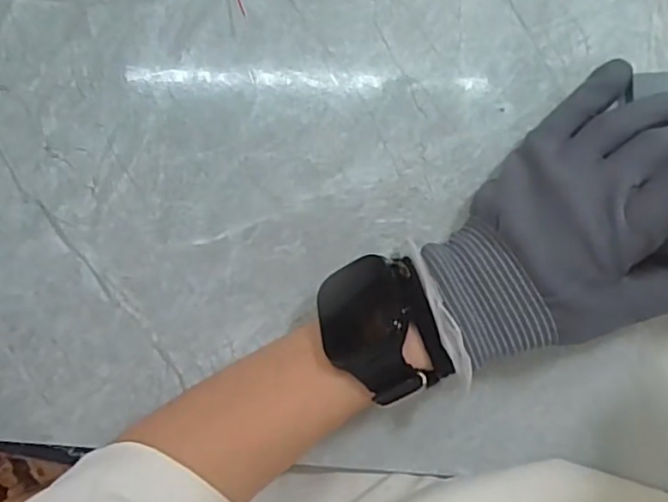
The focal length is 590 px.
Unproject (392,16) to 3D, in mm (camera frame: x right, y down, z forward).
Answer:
(30, -120, 283)

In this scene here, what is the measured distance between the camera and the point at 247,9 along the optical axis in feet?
0.942

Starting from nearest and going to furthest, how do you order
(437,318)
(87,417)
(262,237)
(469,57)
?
(437,318)
(469,57)
(262,237)
(87,417)

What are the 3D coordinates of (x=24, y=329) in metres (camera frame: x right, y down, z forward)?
(-0.171, 0.040, 0.336)

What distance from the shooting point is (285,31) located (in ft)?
0.949

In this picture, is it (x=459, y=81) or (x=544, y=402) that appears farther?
(x=544, y=402)

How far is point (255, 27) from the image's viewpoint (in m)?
0.290

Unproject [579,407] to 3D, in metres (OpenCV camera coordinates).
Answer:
(0.128, 0.078, 0.318)

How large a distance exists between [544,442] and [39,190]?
0.301 meters

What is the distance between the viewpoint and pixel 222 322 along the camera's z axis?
0.326 meters

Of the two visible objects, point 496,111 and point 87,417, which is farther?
point 87,417

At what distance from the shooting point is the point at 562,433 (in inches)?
12.73

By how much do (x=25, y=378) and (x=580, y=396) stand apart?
0.302 metres

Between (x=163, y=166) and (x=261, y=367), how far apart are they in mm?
116

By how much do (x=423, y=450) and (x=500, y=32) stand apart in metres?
0.222

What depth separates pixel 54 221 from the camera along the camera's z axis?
321 mm

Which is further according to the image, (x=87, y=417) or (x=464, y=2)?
(x=87, y=417)

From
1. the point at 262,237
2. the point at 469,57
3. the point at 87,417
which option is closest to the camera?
the point at 469,57

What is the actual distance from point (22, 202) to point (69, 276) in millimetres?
48

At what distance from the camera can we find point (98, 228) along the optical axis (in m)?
0.321

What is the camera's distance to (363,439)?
13.02 inches

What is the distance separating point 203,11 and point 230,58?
0.093ft

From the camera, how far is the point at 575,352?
31.3 cm
